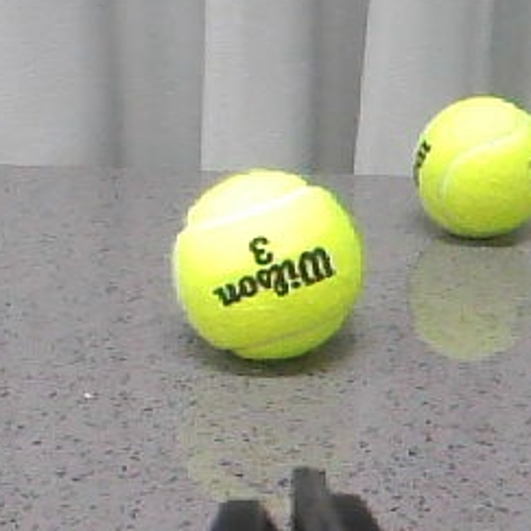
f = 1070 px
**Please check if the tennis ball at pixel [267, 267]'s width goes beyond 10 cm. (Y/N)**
N

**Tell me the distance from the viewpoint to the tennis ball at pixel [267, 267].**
The depth is 0.369 m.

